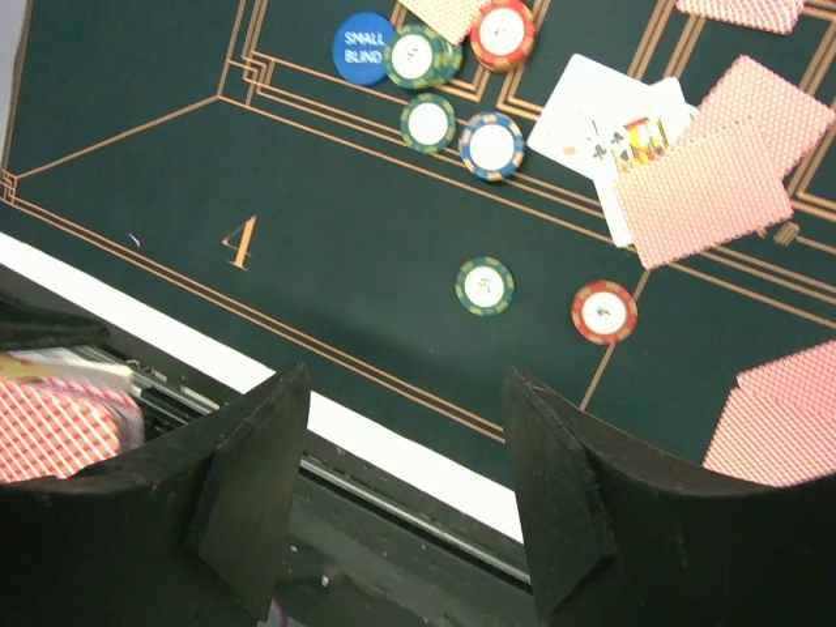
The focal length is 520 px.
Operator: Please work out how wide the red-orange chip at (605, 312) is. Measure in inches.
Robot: 1.6 inches
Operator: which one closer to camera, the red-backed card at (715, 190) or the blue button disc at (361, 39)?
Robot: the red-backed card
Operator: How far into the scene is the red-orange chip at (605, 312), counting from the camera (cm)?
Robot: 33.4 centimetres
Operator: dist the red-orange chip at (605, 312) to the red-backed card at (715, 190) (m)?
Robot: 0.098 metres
